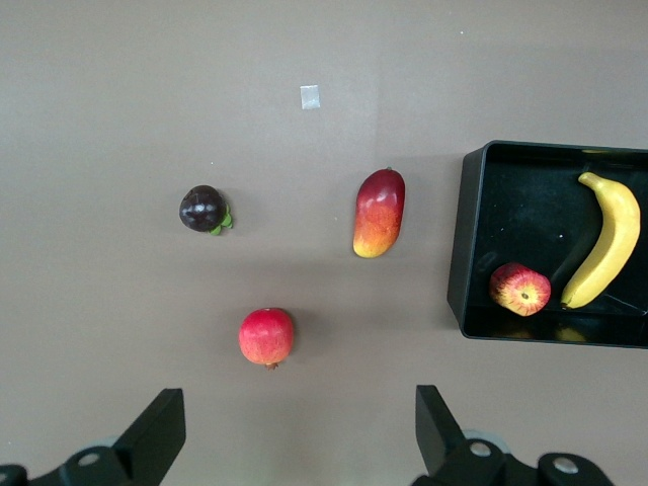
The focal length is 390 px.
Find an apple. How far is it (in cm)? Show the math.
Position in the image: (520, 289)
Opposite edges: (509, 309), (529, 269)
Span in the image = √((529 − 509)² + (309 − 269)²) = 45 px
Actual span ≈ 5.9 cm
Distance from the camera = focal length × actual span ÷ span in the image = 390 × 5.9 ÷ 45 = 51.1 cm
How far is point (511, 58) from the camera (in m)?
0.513
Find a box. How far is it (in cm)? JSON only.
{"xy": [524, 210], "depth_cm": 55.2}
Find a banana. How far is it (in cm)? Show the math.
Position in the image: (613, 248)
Opposite edges: (595, 297), (612, 180)
Span in the image = √((612 − 595)² + (297 − 180)²) = 118 px
Actual span ≈ 16.1 cm
Distance from the camera = focal length × actual span ÷ span in the image = 390 × 16.1 ÷ 118 = 53.2 cm
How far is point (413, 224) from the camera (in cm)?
55.9
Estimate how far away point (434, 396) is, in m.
0.137
